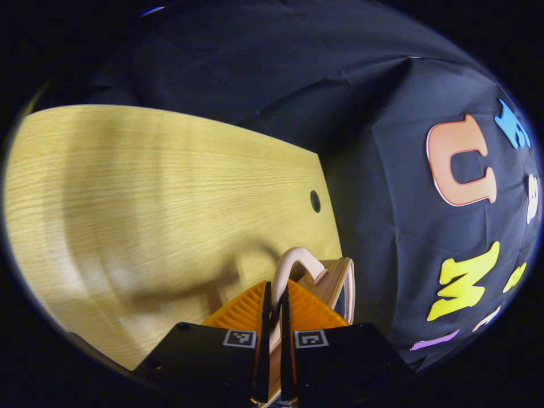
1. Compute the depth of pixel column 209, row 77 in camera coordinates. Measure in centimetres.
Close to 25.0 cm.
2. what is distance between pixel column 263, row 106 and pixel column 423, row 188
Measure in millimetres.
It's about 438 mm.
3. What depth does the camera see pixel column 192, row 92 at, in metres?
It's roughly 0.279 m from the lens.
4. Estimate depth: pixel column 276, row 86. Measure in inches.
Its depth is about 11.6 in.
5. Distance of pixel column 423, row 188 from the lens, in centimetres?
Depth: 32.1 cm.
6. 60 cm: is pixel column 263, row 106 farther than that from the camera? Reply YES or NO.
NO
